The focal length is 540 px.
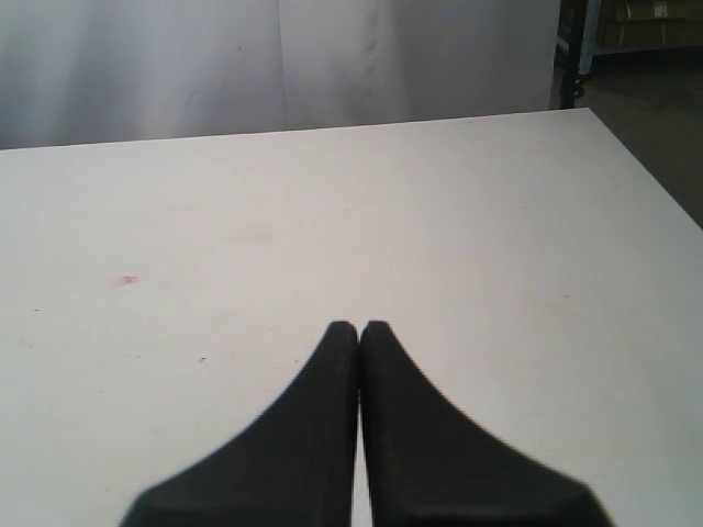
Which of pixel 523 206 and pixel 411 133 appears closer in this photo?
pixel 523 206

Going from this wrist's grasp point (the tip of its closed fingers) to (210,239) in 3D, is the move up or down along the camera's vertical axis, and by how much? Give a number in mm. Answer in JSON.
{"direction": "up", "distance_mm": 35}

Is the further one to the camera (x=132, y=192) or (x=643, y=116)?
(x=643, y=116)

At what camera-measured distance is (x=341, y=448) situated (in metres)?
0.068

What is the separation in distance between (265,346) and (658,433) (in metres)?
0.242

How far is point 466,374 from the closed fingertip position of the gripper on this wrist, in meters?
0.240

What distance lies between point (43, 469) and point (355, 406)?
0.288 metres

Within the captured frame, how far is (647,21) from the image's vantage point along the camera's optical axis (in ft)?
7.567

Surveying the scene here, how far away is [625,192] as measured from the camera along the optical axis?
508 mm

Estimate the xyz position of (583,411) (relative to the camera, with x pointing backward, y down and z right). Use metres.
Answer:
(-0.316, 0.098, 0.135)

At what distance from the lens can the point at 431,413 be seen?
7.8 cm

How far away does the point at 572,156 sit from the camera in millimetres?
575

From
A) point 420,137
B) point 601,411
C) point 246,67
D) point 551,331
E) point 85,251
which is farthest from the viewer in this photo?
point 246,67

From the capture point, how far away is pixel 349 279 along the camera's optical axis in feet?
1.412

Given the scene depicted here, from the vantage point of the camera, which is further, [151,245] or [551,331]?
[151,245]

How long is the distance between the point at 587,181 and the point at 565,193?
33 millimetres

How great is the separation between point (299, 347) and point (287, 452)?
31.0cm

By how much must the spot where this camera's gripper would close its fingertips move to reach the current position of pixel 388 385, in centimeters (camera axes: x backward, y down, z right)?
(3.3, -1.0, 0.5)

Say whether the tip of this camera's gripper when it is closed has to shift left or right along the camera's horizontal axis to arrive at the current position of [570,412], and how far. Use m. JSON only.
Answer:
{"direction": "right", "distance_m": 0.126}

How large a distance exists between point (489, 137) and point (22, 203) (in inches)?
20.24

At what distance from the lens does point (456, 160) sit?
0.586 meters

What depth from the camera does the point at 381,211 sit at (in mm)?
512

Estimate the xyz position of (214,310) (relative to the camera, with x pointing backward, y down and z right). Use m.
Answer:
(-0.410, 0.052, -0.102)

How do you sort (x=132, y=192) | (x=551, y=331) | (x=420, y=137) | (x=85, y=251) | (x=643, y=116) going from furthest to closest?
(x=643, y=116)
(x=420, y=137)
(x=132, y=192)
(x=85, y=251)
(x=551, y=331)

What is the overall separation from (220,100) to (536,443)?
0.651m

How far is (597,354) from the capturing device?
13.80 inches

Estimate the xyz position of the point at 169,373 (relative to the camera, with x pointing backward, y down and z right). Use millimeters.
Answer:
(-361, 88, -120)
